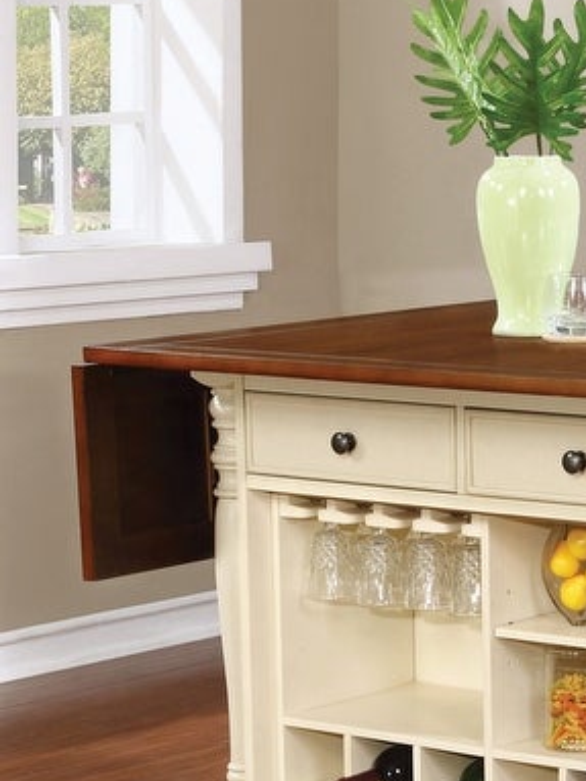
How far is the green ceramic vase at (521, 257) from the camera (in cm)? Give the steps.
Opposite edges: (528, 154), (528, 337)
Real size ≈ 25.1 cm
Apparent size = 337 − 154 = 183 px
Focal length ≈ 3810 px
Depth = focal length × real size ÷ apparent size = 3810 × 25.1 ÷ 183 = 522.6 cm
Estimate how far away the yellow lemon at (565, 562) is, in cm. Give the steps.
Opposite edges: (557, 545), (578, 574)
Real size ≈ 4.6 cm
Apparent size = √((578 − 557)² + (574 − 545)²) = 36 px
Depth = focal length × real size ÷ apparent size = 3810 × 4.6 ÷ 36 = 486.8 cm
